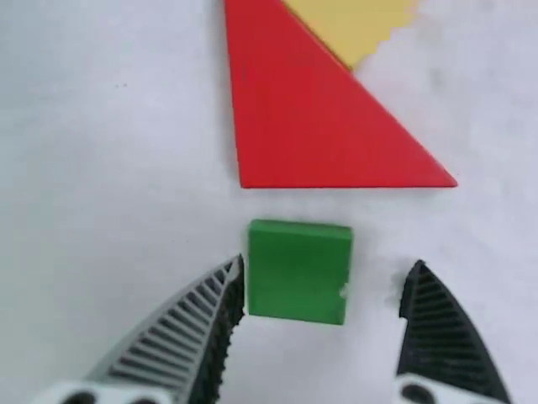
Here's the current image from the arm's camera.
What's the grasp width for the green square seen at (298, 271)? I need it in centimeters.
The green square seen at (298, 271): about 3.5 cm.
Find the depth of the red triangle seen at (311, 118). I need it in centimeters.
Roughly 11.2 cm from the viewpoint.
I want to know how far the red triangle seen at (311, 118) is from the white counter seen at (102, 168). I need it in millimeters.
roughly 74 mm
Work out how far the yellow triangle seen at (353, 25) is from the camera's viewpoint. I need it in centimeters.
It's about 10.1 cm away.
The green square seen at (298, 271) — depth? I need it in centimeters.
It's roughly 13.0 cm from the lens.
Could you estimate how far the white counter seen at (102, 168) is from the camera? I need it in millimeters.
Its depth is about 134 mm.
